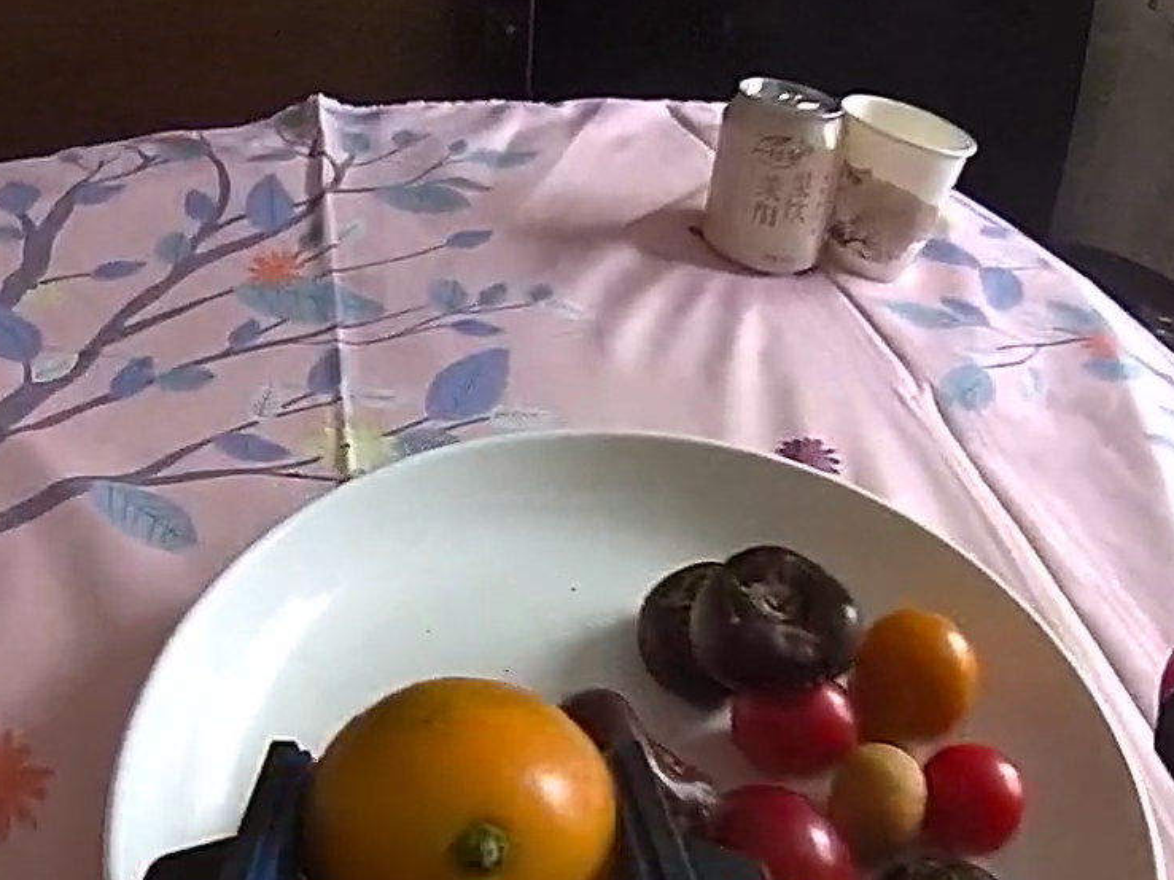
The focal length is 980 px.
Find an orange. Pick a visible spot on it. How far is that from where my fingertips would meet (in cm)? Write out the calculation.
Where the fingertips would meet: at (450, 786), depth ~ 13.1 cm
Orange: at (462, 807), depth ~ 9.5 cm
Forward = object depth - fingertip depth = 9.5 - 13.1 = -3.6 cm
Right of the fingertips ~ 0.1 cm
Down from the fingertips ~ -0.7 cm
Distance = sqrt(forward**2 + right**2 + down**2) = sqrt((-3.6)**2 + 0.1**2 + (-0.7)**2) = 3.7 cm
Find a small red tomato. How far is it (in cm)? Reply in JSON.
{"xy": [762, 821], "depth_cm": 19.1}
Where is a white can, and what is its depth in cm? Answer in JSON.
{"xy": [770, 198], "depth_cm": 44.6}
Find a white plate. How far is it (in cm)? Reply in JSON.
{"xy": [497, 556], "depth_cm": 28.6}
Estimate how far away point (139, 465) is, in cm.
33.4
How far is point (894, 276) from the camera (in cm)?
47.5
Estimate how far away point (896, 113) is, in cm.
46.0
